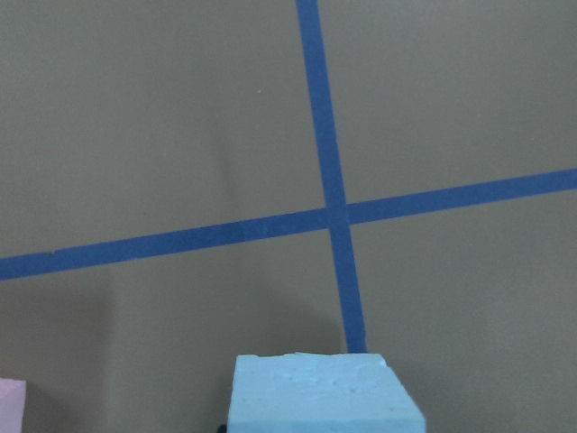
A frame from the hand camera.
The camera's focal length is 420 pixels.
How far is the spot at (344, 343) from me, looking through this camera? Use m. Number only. 0.201
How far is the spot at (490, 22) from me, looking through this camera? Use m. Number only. 0.204
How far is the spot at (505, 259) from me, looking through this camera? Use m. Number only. 0.206
